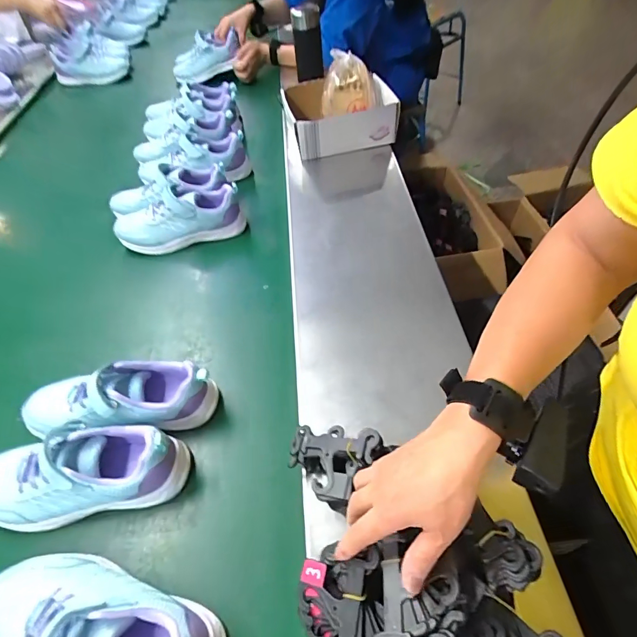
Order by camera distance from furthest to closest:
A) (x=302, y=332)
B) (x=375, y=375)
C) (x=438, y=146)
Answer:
(x=438, y=146) → (x=302, y=332) → (x=375, y=375)

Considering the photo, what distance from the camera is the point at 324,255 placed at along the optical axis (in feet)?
2.25

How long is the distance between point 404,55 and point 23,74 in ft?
4.59

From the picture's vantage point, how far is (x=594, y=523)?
0.42 m

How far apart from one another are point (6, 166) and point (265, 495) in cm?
164.3

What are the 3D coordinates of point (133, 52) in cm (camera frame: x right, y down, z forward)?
(-78.3, -112.7, 166.1)

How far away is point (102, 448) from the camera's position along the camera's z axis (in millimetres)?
452

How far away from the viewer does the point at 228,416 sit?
0.56 m

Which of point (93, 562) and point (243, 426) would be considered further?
point (243, 426)

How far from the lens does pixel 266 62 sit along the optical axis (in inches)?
53.00

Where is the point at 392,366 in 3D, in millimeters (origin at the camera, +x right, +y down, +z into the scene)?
(100, 65, 526)

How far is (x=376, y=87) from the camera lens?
924mm

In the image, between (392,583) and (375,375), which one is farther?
(375,375)

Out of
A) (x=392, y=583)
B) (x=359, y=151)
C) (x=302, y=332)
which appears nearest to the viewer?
(x=392, y=583)

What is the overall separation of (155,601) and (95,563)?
3.68 inches

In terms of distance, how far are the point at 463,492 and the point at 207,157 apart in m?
0.82

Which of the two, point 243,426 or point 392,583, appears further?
point 243,426

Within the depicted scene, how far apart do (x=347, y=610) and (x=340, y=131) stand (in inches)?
32.98

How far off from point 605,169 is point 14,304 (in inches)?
34.17

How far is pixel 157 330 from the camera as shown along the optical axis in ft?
2.08

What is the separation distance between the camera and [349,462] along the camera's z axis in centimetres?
42.4

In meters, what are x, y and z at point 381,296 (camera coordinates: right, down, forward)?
(0.105, -0.037, 0.650)

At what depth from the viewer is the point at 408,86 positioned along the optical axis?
129.3 centimetres
